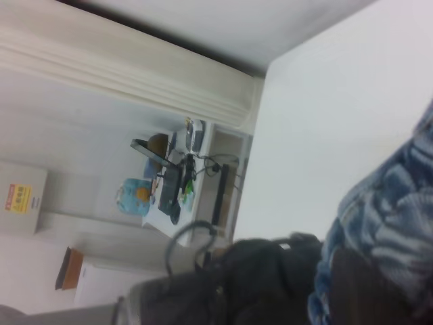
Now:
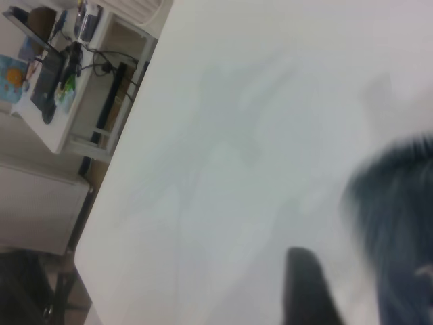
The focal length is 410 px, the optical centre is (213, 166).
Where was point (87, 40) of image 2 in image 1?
[197, 151]
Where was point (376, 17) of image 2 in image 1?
[393, 82]
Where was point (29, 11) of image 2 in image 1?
[147, 139]
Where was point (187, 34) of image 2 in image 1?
[274, 124]
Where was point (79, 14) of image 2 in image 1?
[188, 132]
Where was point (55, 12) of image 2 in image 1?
[167, 135]
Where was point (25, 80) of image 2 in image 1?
[151, 195]
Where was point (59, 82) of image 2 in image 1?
[180, 188]
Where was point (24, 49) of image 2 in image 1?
[147, 170]
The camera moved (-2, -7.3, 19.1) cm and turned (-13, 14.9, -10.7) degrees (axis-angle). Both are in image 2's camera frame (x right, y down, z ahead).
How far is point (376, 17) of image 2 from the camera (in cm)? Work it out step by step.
Match in image 1: (393, 82)
Lens distortion: small
Without the rotation = (393, 82) rotated by (13, -14.9, 10.7) degrees = (304, 16)
Parallax in x = 304 - 376 = -72 px
Pixels from centre = 304 - 213 = 91 px
Depth = (focal length × move right - pixels from centre × move ahead) / parallax = (410 × (-2) - 91 × 19.1) / (-72) = (-820 - 1738.1) / (-72) = -2558.1 / (-72) = 35.5 cm
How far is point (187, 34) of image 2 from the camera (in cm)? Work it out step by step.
Match in image 1: (274, 124)
Lens distortion: small
Without the rotation = (274, 124) rotated by (13, -14.9, 10.7) degrees = (183, 29)
Parallax in y = 29 - 34 = -5 px, too small to triangulate
Estimated depth ≈ 62.9 cm
